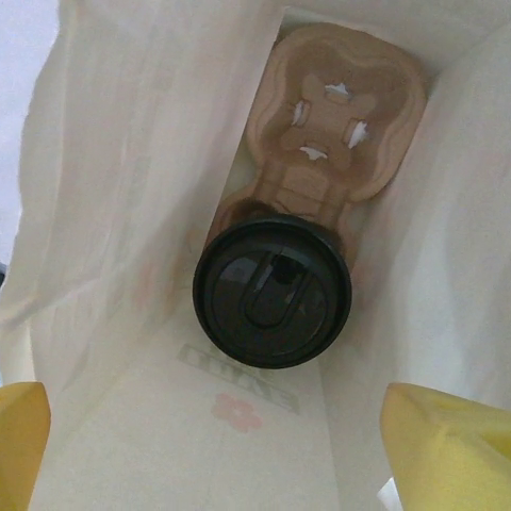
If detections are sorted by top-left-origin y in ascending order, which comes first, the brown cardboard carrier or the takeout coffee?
The brown cardboard carrier.
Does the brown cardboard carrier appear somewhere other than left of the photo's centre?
Yes.
